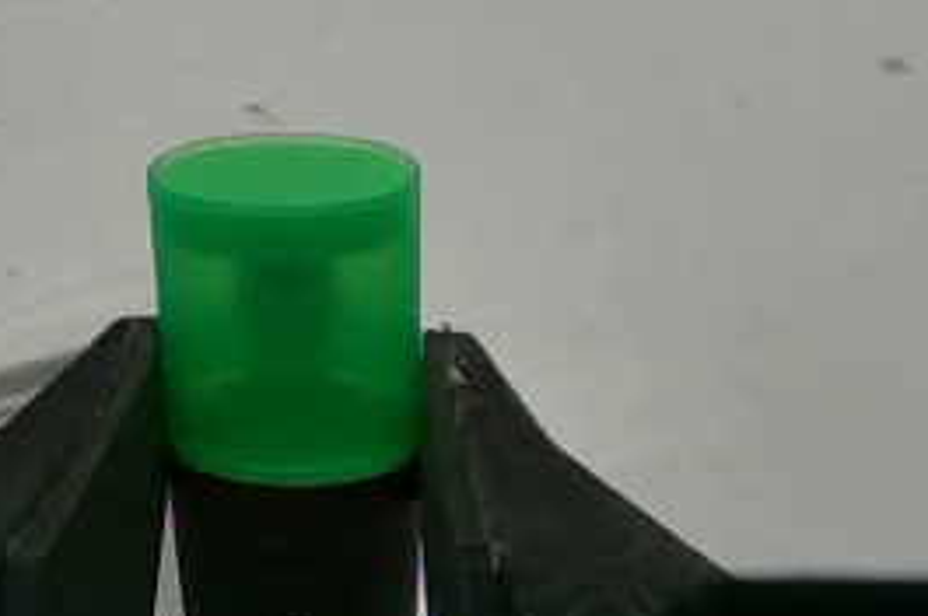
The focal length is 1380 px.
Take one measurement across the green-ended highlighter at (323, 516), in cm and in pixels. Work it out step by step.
Physical span ~ 1.6 cm
Edges: (175, 520), (413, 515)
Span in the image = sqrt((413 - 175)**2 + (520 - 515)**2) = 238 px
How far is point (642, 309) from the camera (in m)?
0.41
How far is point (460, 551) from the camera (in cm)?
8.9
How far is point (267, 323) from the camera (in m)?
0.12
